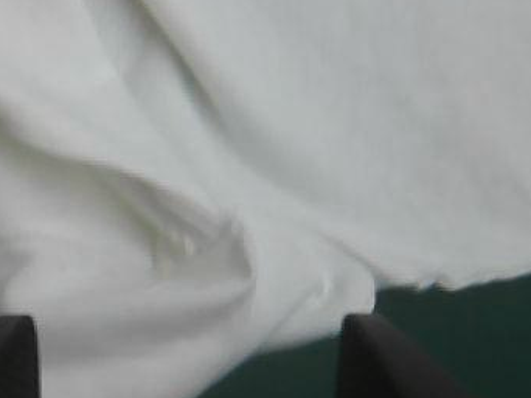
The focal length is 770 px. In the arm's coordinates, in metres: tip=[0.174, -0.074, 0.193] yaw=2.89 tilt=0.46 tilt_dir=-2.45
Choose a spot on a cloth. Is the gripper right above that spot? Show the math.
Cloth: at (258, 80)
Spot straight below the gripper: (83, 273)
Error right in the picture ≈ 0.062 m
Error up in the picture ≈ 0.061 m
Picture right, in the arm's axes = (cos(yaw), sin(yaw)) = (cos(2.89), sin(2.89)) = (-0.969, 0.249)
Picture up, in the arm's axes = (-sin(yaw), cos(yaw)) = (-0.249, -0.969)
Move = error right × picture right + error up × picture up = 0.062 × (-0.969, 0.249) + 0.061 × (-0.249, -0.969) = (-0.075, -0.044) m
Target = tip + move = (0.174, -0.074) + (-0.075, -0.044) = (0.099, -0.118) m
Distance to move = √((-0.075)² + (-0.044)²) = 0.087 m
Lined up (within 0.02 m)? 0.087 ≥ 0.02, so no
